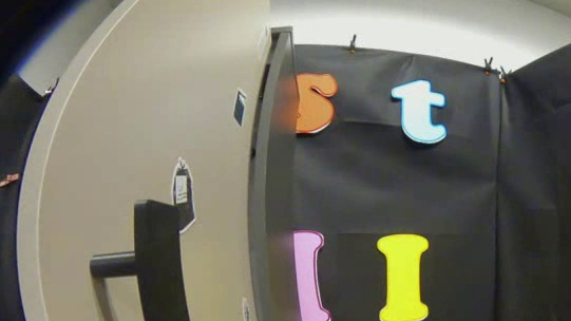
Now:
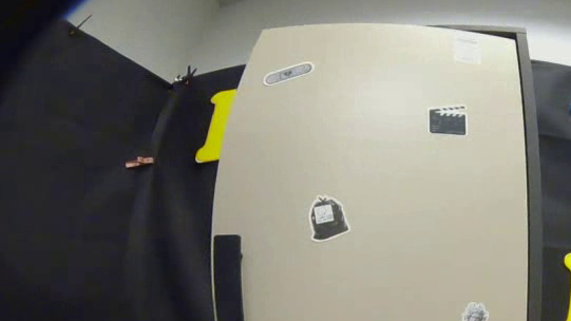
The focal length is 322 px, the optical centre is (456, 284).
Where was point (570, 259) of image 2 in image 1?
[383, 243]
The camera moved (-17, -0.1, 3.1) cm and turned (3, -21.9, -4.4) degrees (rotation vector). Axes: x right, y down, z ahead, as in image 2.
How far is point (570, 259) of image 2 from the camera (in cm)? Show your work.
Same point in image 1: (383, 243)
Lens distortion: too large to triangulate
Depth ≈ 79.6 cm
